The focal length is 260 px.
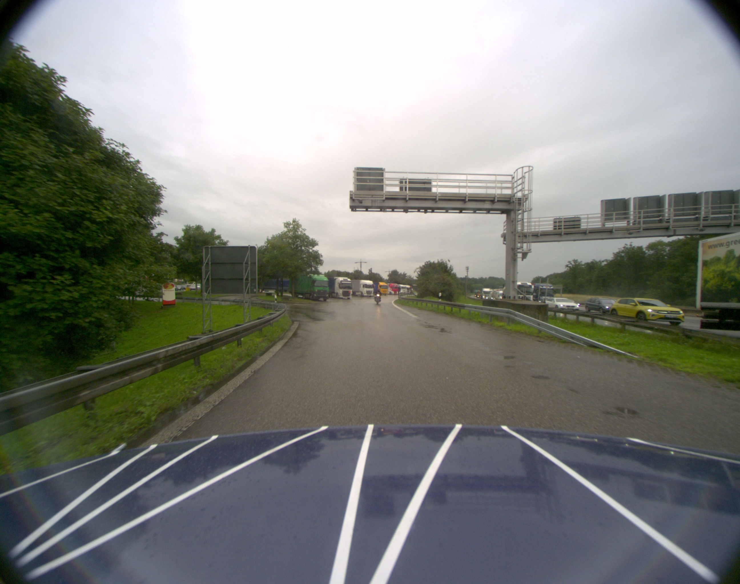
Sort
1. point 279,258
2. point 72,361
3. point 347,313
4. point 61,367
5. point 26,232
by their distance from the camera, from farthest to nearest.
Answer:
point 279,258 > point 347,313 > point 72,361 > point 61,367 > point 26,232

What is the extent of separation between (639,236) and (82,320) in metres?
27.1

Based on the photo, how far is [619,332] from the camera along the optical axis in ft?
32.2

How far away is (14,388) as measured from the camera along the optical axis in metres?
4.07

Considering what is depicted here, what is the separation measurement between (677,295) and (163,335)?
120 meters

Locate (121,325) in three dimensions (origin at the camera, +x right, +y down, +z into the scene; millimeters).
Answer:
(-6220, 766, 6465)

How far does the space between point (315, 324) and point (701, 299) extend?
55.8ft

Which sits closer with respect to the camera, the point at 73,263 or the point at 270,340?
the point at 73,263

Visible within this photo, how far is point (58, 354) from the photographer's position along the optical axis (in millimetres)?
5348

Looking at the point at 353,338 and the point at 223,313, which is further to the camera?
the point at 223,313

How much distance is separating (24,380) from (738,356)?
14.5m

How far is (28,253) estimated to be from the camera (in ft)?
12.6

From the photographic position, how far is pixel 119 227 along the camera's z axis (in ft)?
15.5

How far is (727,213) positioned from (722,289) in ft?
43.6

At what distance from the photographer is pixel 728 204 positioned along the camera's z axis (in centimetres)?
1725

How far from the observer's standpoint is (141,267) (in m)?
6.82

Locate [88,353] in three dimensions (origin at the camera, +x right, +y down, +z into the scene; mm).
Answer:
(-6547, 1354, 6016)

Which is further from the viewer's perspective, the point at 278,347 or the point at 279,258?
the point at 279,258

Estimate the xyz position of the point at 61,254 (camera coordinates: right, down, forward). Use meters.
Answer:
(-5.13, -0.67, 4.30)

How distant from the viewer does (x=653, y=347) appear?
758 cm

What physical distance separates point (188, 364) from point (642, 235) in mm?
25844

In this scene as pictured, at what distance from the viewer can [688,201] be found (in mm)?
17807

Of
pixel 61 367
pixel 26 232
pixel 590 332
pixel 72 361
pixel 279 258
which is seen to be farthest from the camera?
pixel 279 258
